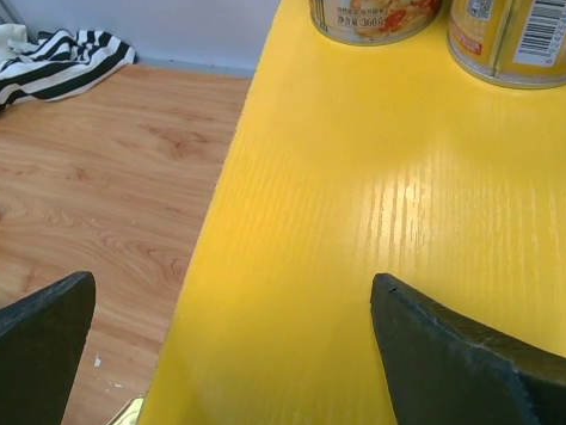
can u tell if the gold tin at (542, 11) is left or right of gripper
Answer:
right
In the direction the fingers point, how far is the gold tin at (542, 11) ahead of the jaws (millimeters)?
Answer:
79 millimeters
